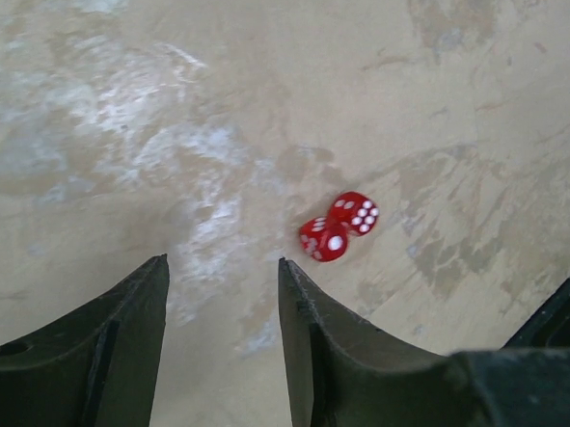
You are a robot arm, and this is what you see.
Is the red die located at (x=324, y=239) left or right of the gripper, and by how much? Right: 5 cm
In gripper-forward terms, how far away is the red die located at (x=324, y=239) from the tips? 4 cm
